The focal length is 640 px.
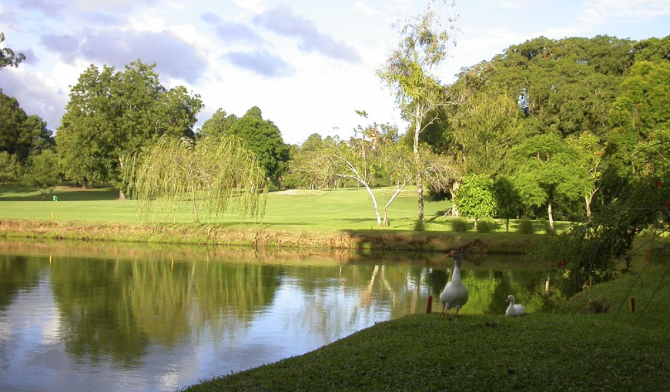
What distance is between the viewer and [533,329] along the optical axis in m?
11.0

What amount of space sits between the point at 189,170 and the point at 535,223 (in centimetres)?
2343

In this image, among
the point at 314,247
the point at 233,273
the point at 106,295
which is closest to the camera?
the point at 106,295

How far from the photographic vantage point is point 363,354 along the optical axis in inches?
379

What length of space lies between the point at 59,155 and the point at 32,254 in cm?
5271

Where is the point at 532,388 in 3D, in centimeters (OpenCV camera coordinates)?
(244, 238, 782)

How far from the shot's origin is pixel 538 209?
49594mm

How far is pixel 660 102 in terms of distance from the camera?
33.6 m

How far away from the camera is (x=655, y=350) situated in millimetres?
9430

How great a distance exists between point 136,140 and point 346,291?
4960 cm

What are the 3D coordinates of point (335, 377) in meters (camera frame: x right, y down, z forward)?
(0.01, 2.42, 8.48)

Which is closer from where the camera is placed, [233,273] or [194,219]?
[233,273]

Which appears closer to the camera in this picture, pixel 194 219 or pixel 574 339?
pixel 574 339

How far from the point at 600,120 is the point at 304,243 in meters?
27.7

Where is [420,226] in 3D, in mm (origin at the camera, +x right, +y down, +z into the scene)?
(5161, 1815, 38250)

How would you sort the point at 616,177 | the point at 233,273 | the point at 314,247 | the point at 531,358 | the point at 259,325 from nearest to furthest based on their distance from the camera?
1. the point at 531,358
2. the point at 616,177
3. the point at 259,325
4. the point at 233,273
5. the point at 314,247

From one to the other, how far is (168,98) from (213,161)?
39990mm

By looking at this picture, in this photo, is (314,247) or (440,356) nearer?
(440,356)

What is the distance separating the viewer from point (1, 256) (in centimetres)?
2898

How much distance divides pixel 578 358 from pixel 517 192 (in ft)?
105

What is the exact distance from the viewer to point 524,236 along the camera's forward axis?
3497 cm

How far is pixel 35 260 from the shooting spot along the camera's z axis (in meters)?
28.1

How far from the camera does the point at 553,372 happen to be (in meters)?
8.36
